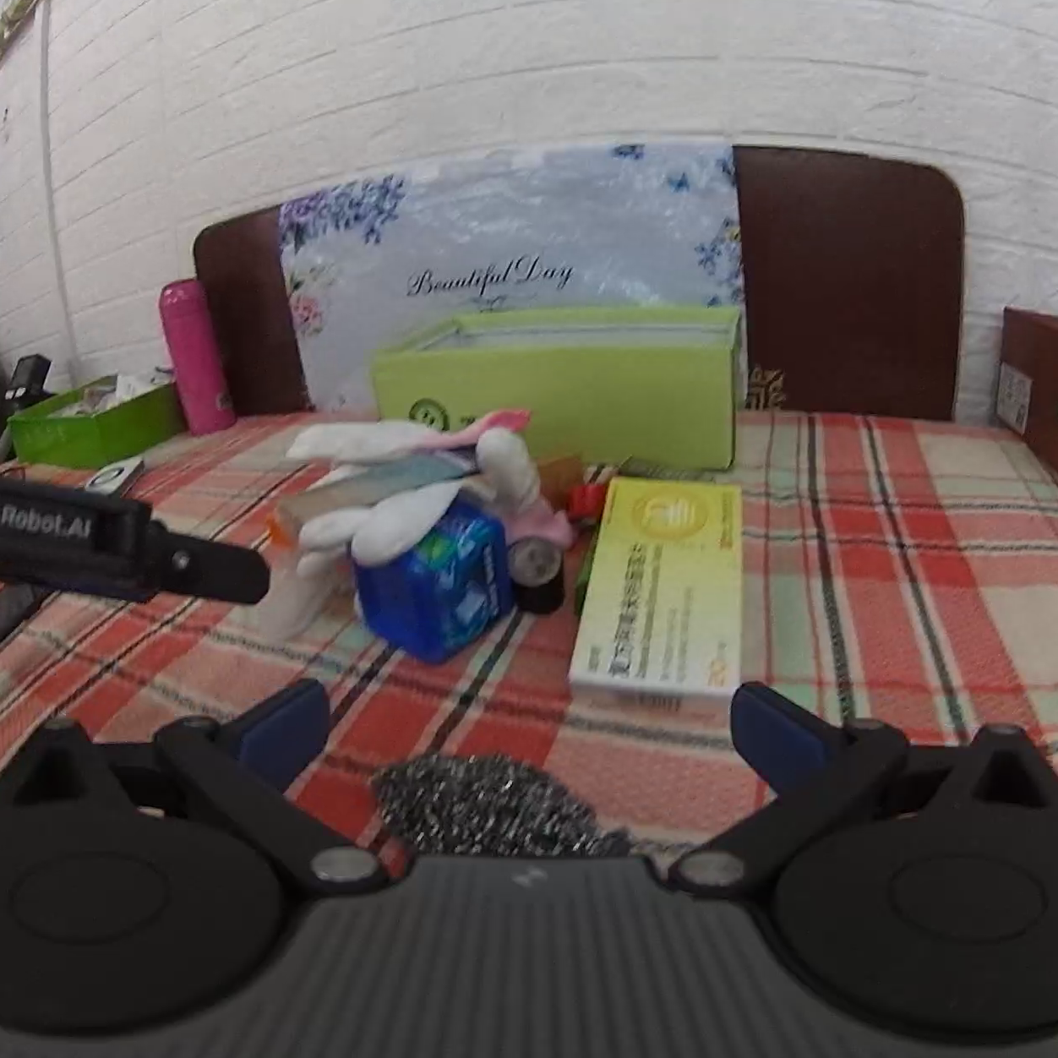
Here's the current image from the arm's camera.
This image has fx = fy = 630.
[request] For the yellow box seen at [659, 638], is its width over 90 millimetres? Answer yes or no.
[reply] No.
[request] So how far away from us is the yellow box seen at [659, 638] in this picture (millimeters)?
[reply] The depth of the yellow box seen at [659, 638] is 244 millimetres.
